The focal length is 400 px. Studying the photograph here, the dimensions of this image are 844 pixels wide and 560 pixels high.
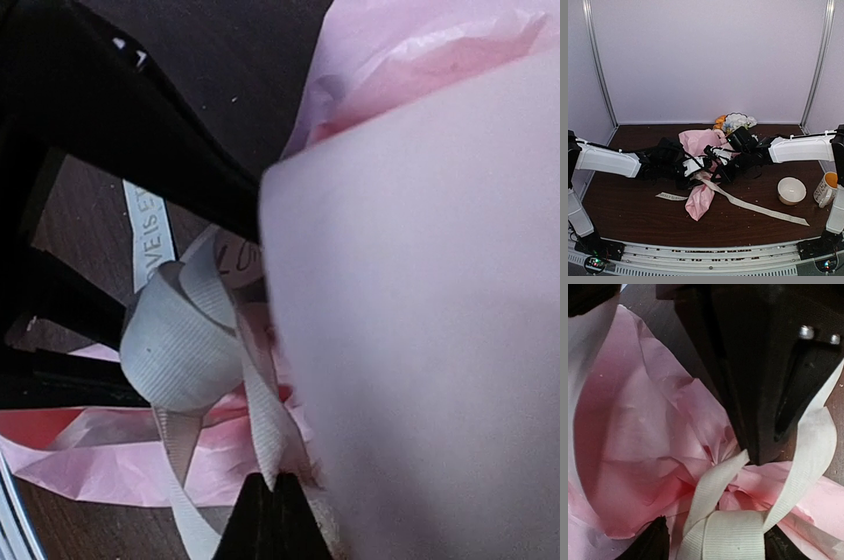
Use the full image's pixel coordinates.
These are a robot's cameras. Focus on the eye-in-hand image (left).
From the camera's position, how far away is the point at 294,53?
0.22 m

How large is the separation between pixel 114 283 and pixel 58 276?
113 mm

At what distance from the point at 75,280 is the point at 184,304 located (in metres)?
0.06

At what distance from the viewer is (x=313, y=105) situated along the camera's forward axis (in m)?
0.08

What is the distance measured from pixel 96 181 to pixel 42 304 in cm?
17.2

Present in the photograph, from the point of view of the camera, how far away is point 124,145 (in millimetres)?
61

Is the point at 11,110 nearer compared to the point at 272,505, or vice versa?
the point at 11,110

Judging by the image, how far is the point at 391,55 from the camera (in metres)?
0.07

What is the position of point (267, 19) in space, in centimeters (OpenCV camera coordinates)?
(-0.7, -18.5, 23.9)

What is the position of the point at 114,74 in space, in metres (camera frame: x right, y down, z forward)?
(-0.027, -0.033, 0.054)

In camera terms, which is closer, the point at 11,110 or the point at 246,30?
the point at 11,110

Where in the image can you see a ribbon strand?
(266,426)

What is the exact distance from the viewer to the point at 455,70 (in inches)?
2.53

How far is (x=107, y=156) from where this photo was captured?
0.200 ft

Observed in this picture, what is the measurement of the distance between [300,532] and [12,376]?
0.07 metres

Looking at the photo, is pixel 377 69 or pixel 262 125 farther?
pixel 262 125

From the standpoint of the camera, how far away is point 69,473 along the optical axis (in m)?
0.14

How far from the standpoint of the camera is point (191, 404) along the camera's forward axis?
9.4 cm
